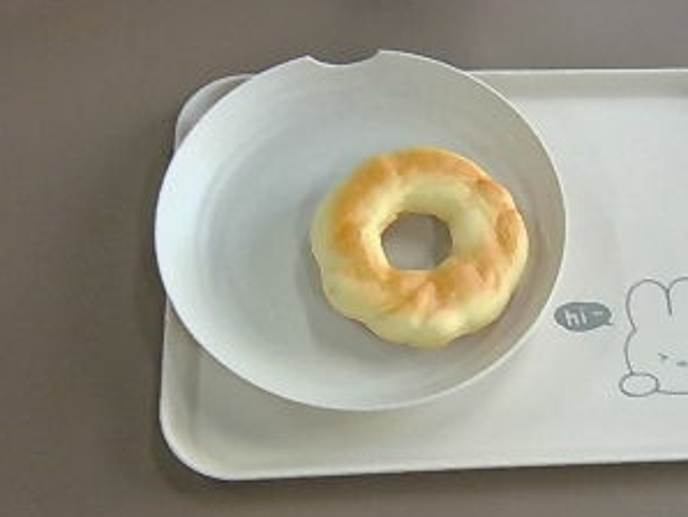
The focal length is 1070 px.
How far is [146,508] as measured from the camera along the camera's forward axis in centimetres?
49.1

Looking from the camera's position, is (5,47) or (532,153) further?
(5,47)

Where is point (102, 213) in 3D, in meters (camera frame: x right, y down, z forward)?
(-0.122, -0.022, 0.561)

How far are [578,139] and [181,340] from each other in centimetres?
23.4

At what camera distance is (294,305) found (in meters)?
0.53

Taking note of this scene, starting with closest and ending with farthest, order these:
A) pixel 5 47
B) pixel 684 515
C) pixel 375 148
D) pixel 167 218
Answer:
pixel 684 515
pixel 167 218
pixel 375 148
pixel 5 47

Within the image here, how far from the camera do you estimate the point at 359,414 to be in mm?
506

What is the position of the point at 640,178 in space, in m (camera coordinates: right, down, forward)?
(0.157, -0.042, 0.562)

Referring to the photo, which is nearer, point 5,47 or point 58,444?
point 58,444

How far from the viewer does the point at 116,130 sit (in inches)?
22.98

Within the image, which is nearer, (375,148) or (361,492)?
(361,492)

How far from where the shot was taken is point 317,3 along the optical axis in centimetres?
62.0

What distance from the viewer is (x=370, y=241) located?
0.52 m

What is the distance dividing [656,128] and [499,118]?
9.2 cm

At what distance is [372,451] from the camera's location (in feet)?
1.63

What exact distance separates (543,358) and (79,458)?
0.22 m

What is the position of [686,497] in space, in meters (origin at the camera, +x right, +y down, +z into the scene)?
(0.160, 0.112, 0.486)

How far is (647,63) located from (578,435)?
22.4 cm

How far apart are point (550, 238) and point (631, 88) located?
11.5cm

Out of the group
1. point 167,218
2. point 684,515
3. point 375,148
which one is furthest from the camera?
point 375,148

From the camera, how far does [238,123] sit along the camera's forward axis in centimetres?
55.9

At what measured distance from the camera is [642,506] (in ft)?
1.59

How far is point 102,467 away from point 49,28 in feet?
0.83
